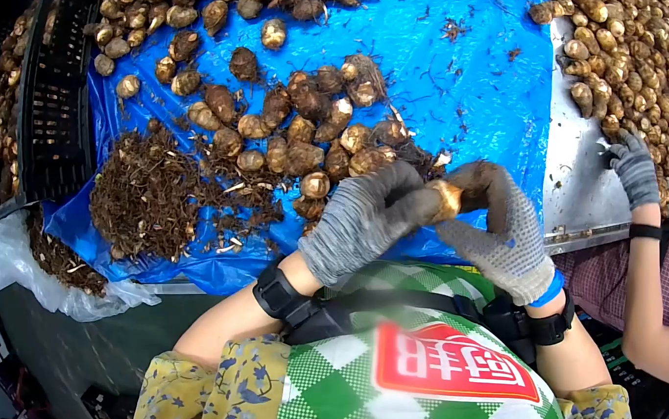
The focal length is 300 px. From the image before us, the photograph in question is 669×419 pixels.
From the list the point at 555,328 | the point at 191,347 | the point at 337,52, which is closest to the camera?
the point at 555,328

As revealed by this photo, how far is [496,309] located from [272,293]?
225 mm

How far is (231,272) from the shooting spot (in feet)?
1.408

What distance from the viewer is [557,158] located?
40.2 cm

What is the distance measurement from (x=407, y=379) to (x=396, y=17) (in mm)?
462

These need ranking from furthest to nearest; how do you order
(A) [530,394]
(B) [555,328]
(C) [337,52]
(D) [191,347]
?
1. (C) [337,52]
2. (D) [191,347]
3. (B) [555,328]
4. (A) [530,394]

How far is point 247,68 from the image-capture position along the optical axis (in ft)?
1.246

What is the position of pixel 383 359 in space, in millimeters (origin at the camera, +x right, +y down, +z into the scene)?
(32, 103, 186)

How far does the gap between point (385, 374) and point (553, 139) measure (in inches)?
18.38

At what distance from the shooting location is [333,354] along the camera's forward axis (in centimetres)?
19.2

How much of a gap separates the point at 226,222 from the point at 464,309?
1.146 ft

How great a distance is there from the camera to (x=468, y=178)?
9.20 inches

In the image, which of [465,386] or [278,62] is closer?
[465,386]

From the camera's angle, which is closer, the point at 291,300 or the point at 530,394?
the point at 530,394

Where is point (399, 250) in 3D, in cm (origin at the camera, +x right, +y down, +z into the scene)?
(9.1, 5.9, 41.4)

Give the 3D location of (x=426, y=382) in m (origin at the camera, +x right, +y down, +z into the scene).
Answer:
(0.058, 0.116, 0.168)

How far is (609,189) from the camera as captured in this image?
407 millimetres

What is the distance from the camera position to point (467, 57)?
15.25 inches

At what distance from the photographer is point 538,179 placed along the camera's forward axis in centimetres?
41.2

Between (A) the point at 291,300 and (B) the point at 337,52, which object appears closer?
(A) the point at 291,300

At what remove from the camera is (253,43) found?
402 mm

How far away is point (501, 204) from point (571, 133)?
35.2 centimetres

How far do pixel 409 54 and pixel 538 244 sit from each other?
0.327 metres
